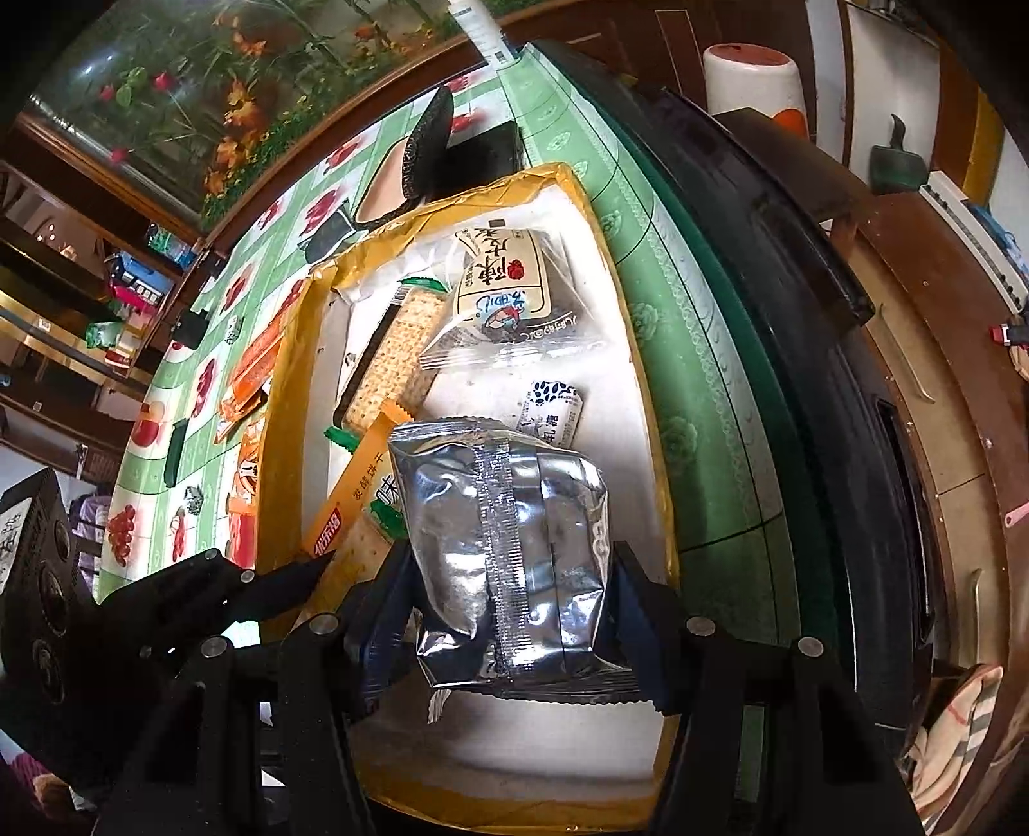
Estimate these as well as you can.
depth of the silver foil pouch
Give it in meters. Digits only. Answer: 0.102
The silver foil pouch — how wide is it in reality in meters? Digits only. Answer: 0.052
